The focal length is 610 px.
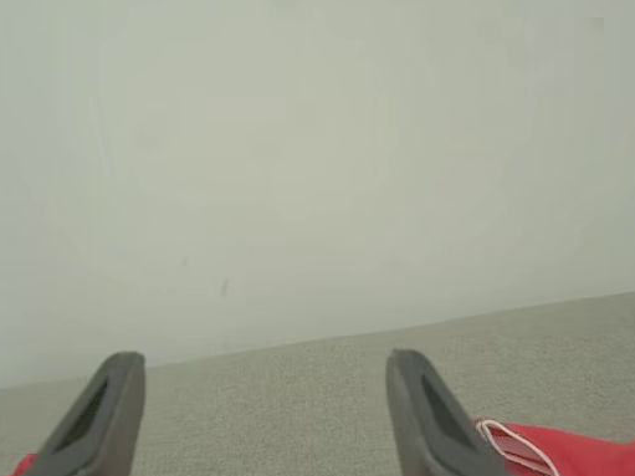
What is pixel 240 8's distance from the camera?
53.9 centimetres

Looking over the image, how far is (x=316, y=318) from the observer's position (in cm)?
64.1

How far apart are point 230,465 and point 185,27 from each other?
375mm

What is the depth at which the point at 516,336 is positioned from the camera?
456mm

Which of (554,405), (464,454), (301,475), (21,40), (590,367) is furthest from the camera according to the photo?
(21,40)

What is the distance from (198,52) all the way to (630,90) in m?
0.387

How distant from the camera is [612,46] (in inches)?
22.20

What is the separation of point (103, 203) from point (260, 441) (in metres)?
0.325

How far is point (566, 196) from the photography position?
0.607 metres

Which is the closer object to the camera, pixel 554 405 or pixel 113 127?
pixel 554 405

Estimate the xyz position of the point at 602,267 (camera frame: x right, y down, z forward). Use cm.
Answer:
(28.8, 3.1, 63.5)

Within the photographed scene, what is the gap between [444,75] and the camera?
1.854 ft

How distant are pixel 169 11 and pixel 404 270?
1.063 feet

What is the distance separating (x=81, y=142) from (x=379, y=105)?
10.87 inches

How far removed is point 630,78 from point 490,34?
0.136 meters

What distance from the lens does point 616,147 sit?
0.593 metres

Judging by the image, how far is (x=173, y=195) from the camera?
59.0 centimetres

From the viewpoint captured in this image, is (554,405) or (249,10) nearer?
(554,405)

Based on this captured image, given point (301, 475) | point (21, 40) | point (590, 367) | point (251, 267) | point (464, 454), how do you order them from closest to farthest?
point (464, 454) < point (301, 475) < point (590, 367) < point (21, 40) < point (251, 267)

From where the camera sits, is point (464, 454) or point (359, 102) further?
point (359, 102)

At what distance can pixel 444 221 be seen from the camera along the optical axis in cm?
61.0

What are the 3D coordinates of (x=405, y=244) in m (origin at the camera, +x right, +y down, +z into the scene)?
(0.087, 0.007, 0.617)

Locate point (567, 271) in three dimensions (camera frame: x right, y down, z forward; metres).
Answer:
(0.253, 0.035, 0.634)
